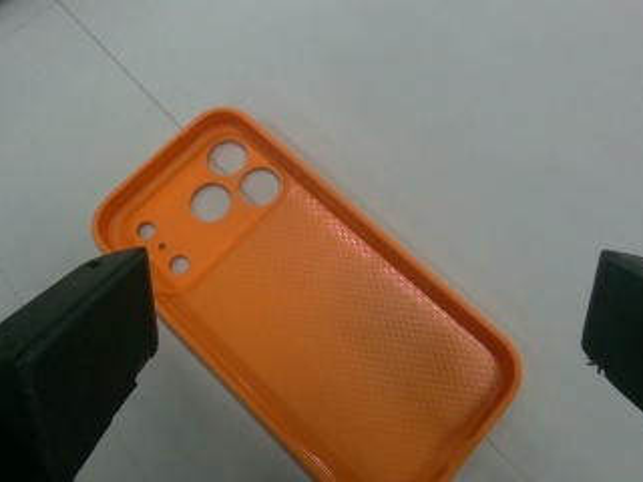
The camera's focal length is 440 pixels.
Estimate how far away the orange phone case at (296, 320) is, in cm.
15.6
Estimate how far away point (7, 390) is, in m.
0.06
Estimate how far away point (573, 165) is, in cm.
17.4
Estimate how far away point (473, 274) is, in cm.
16.3
